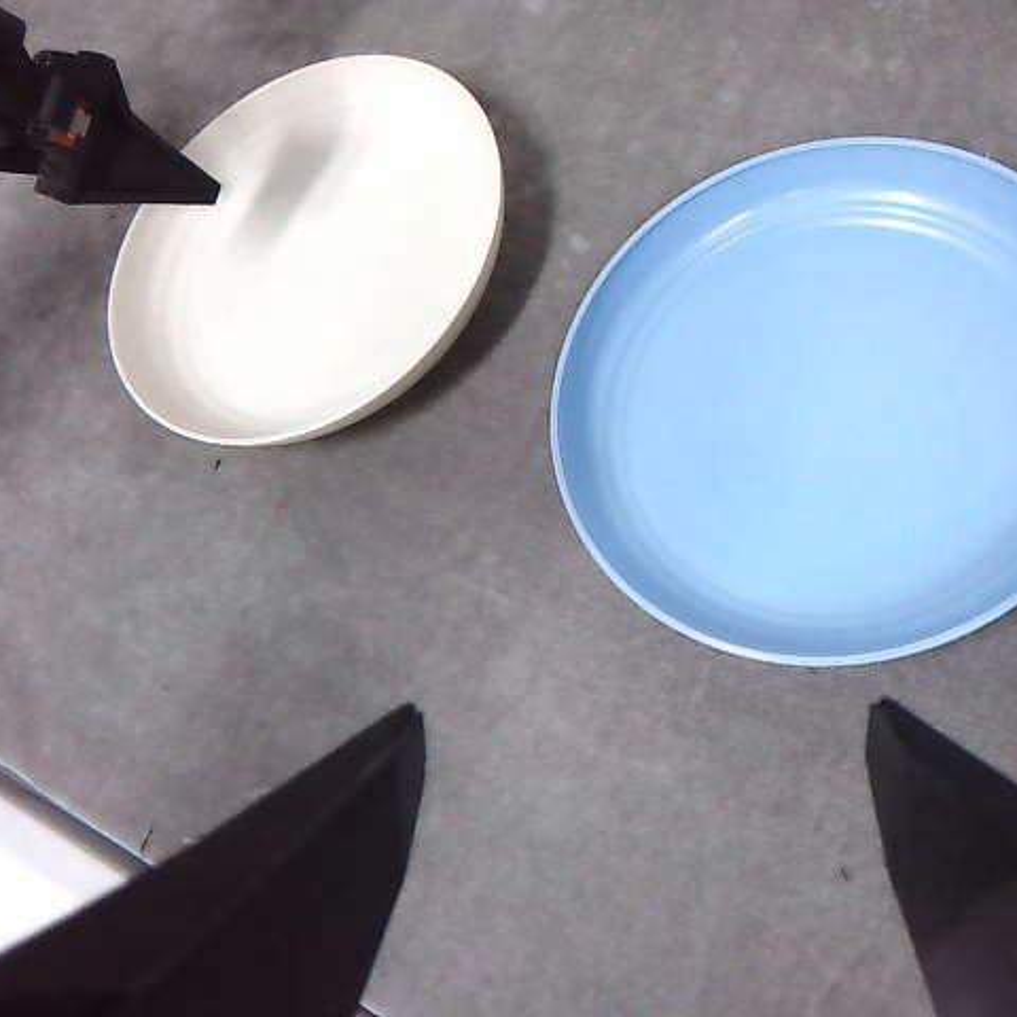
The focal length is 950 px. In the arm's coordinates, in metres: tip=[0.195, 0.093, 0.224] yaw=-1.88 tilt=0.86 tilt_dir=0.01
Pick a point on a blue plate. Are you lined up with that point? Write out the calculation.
Blue plate: pixel (846, 397)
Spot straight below the gripper: (861, 862)
Gap right in the image ≈ 0.009 m
Gap up in the image ≈ 0.158 m
Image right, in the arm's axes = (cos(yaw), sin(yaw)) = (cos(-1.88), sin(-1.88)) = (-0.304, -0.953)
Image up, in the arm's axes = (-sin(yaw), cos(yaw)) = (0.953, -0.304)
Move = gap right × image right + gap up × image up = 0.009 × (-0.304, -0.953) + 0.158 × (0.953, -0.304) = (0.148, -0.057) m
New position = tip + move = (0.195, 0.093) + (0.148, -0.057) = (0.343, 0.036) m
Distance to move = √(0.148² + (-0.057)²) = 0.159 m
Lined up (within 0.02 m)? 0.159 ≥ 0.02, so no
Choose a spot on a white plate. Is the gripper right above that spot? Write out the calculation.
White plate: pixel (280, 308)
Spot straight below the gripper: (861, 862)
Gap right in the image ≈ -0.242 m
Gap up in the image ≈ 0.243 m
Image right, in the arm's axes = (cos(yaw), sin(yaw)) = (cos(-1.88), sin(-1.88)) = (-0.304, -0.953)
Image up, in the arm's axes = (-sin(yaw), cos(yaw)) = (0.953, -0.304)
Move = gap right × image right + gap up × image up = -0.242 × (-0.304, -0.953) + 0.243 × (0.953, -0.304) = (0.305, 0.157) m
New position = tip + move = (0.195, 0.093) + (0.305, 0.157) = (0.500, 0.250) m
Distance to move = √(0.305² + 0.157²) = 0.343 m
Lined up (within 0.02 m)? 0.343 ≥ 0.02, so no
